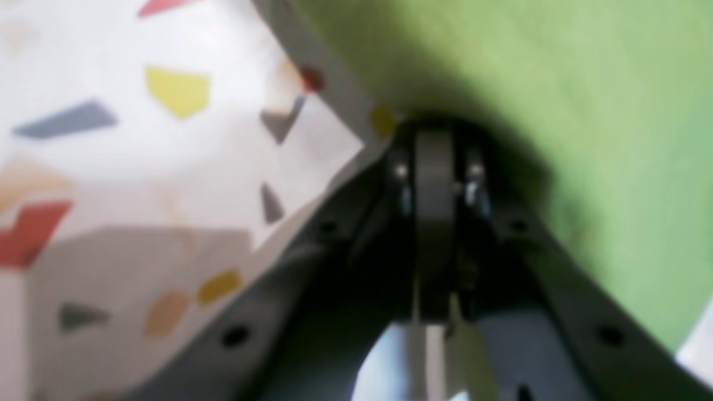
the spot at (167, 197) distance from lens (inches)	4.1
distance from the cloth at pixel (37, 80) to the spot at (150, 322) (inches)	2.0
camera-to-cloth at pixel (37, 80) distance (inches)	3.7
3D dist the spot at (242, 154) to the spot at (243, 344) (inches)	1.9
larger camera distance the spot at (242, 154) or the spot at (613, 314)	spot at (242, 154)
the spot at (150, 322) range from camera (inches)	4.3
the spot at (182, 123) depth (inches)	4.0
